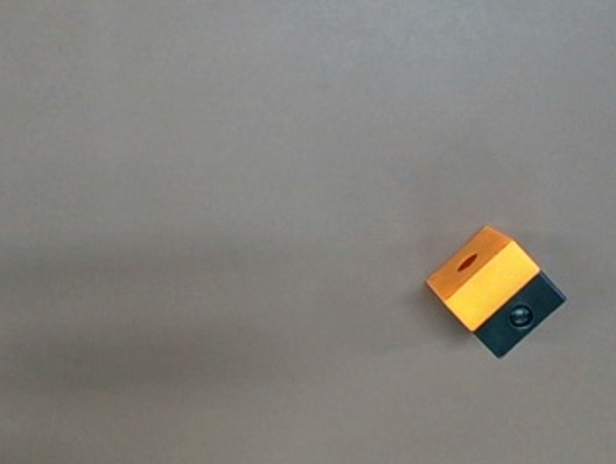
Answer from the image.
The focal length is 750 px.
How far from the camera would you say point (541, 254) is in inches?
Answer:
~26.0 inches
Estimate the camera's range to point (14, 37). Measure in inches.
Answer:
~24.0 inches
the depth at point (445, 192) in inches?
Answer:
~25.5 inches
Is point (226, 372) more distant from the camera than 40 inches? (Y/N)
Answer:
N
